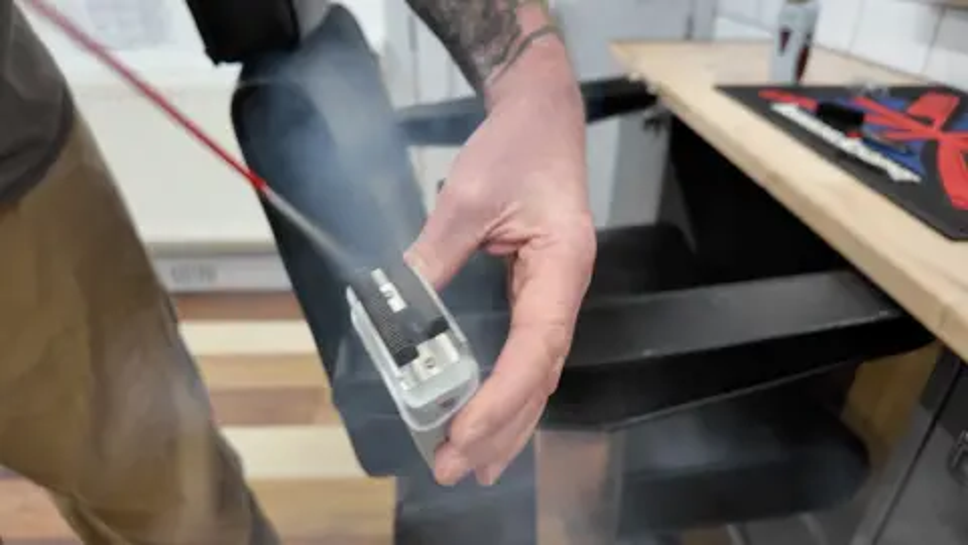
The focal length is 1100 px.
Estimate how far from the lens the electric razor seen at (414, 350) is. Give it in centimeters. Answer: about 40.5 centimeters
